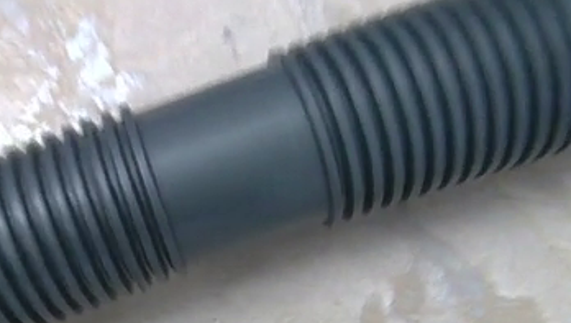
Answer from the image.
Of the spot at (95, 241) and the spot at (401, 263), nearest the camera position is the spot at (95, 241).
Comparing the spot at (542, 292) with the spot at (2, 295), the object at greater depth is the spot at (542, 292).
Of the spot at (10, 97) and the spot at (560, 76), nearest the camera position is the spot at (560, 76).
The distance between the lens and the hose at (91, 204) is 0.156 m.
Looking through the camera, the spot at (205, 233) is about 0.164 m away.
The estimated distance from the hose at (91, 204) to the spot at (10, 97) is 0.079 m.
